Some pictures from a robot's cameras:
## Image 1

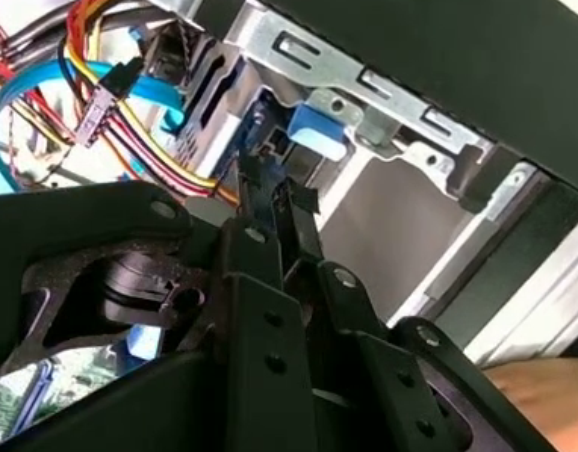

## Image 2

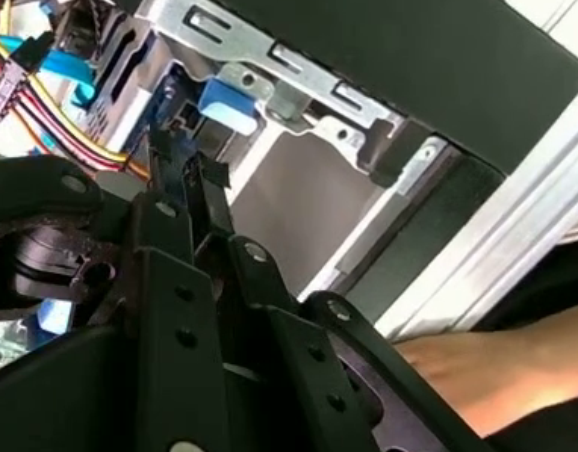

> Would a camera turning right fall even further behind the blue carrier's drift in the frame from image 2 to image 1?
no
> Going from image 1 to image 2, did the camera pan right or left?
right
